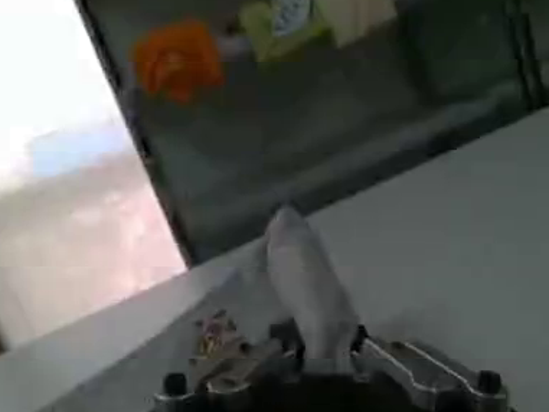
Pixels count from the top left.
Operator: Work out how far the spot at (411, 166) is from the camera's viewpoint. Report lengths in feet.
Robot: about 5.3 ft
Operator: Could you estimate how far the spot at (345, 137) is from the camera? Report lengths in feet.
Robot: about 4.8 ft
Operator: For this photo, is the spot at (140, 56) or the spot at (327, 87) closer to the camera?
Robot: the spot at (140, 56)
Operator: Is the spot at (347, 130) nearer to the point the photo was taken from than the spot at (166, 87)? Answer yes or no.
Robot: no
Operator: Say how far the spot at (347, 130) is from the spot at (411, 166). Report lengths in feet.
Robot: about 0.9 ft
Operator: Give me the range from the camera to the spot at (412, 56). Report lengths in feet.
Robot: about 5.1 ft
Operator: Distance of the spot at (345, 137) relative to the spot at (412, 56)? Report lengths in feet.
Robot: about 1.3 ft
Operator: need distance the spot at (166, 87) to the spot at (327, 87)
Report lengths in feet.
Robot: about 2.2 ft
